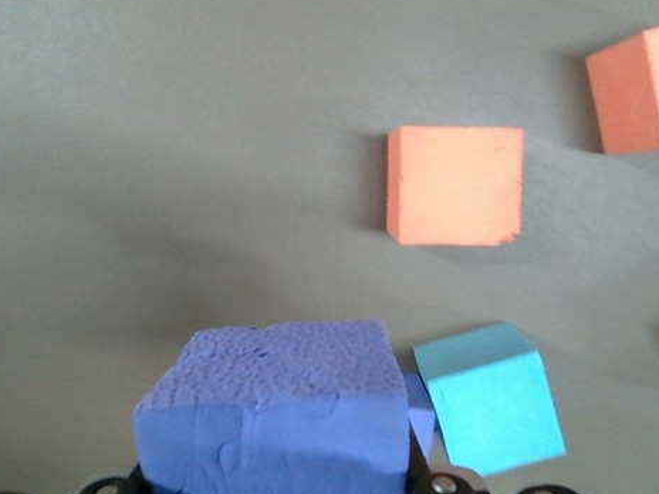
How far apart are point 247,301 and point 618,374 in real space, point to point?
=> Roughly 0.236 m
How far apart are point 537,189 and point 570,484 in real space, point to point?
=> Roughly 0.191 m
How far apart are point 575,413 and point 337,477 in real space, point to point?
=> Roughly 0.284 m
